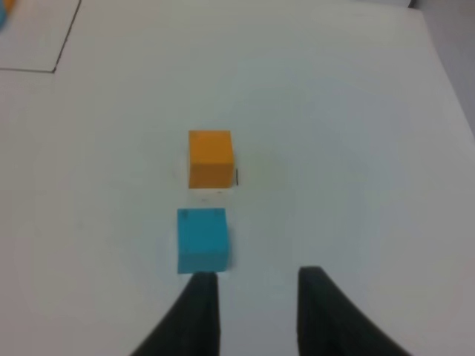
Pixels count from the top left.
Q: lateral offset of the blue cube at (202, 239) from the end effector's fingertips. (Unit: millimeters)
Left 25 millimeters.
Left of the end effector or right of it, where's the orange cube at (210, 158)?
Left.
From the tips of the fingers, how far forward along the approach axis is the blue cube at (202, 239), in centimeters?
21.7 centimeters.
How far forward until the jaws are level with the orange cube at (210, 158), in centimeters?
28.7 centimeters.
